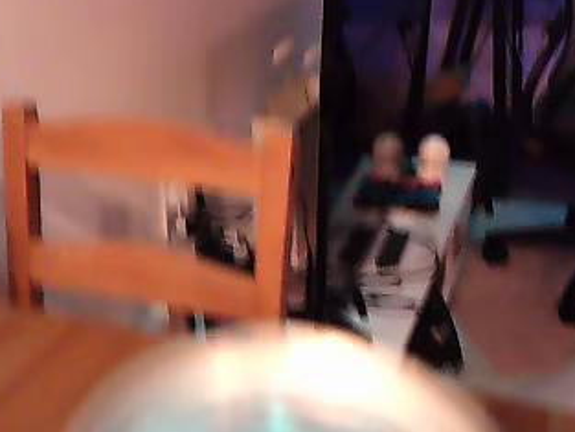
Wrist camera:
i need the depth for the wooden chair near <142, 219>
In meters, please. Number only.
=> 1.383
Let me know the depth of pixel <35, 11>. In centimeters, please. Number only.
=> 102.8
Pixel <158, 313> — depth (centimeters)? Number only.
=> 97.3
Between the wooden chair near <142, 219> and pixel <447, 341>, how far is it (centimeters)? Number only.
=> 67.8
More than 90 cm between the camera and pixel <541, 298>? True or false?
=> True.
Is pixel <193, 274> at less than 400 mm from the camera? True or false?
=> False.
